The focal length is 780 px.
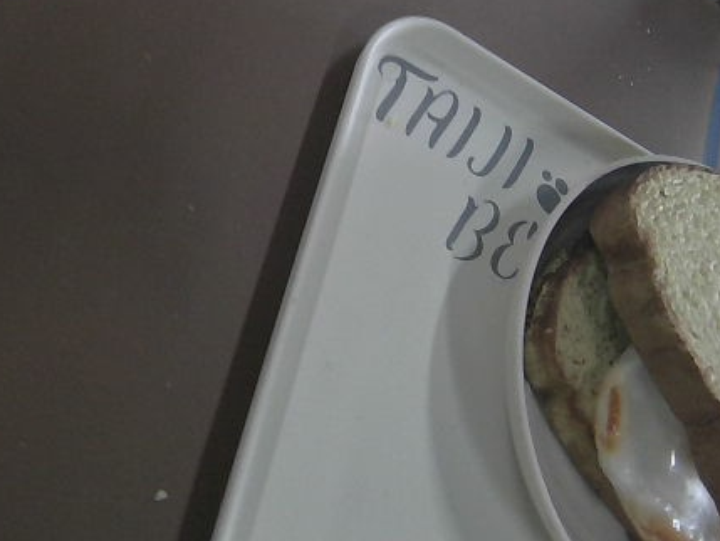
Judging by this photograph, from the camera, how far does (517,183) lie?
0.335 metres

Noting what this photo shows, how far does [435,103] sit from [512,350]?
10.4 centimetres

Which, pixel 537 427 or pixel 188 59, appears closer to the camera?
pixel 188 59

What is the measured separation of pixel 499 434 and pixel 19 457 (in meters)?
0.171

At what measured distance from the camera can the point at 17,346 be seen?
0.225 m

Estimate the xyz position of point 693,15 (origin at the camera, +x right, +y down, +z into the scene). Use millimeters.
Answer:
(177, -135, 422)

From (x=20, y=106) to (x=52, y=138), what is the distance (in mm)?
14

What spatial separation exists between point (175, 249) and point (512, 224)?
145mm

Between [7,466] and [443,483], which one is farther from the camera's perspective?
[443,483]

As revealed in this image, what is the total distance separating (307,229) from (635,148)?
17.6 centimetres

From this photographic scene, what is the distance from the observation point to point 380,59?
0.311 m

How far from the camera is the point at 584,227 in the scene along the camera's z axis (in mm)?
330

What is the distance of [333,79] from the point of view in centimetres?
29.9

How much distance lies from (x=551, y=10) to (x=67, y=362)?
269 millimetres

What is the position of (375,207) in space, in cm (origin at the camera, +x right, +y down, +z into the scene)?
(0.6, -2.4, 29.6)

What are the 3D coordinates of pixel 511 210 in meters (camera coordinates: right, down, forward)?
(0.062, -0.025, 0.329)

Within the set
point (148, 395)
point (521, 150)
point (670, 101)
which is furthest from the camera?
point (670, 101)

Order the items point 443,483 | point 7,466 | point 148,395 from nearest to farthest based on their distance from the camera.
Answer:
point 7,466, point 148,395, point 443,483

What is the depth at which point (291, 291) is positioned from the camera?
0.882 feet

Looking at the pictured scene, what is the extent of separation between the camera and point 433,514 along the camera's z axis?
0.929ft

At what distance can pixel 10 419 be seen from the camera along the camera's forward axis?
0.221 m

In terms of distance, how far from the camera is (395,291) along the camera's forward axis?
293mm
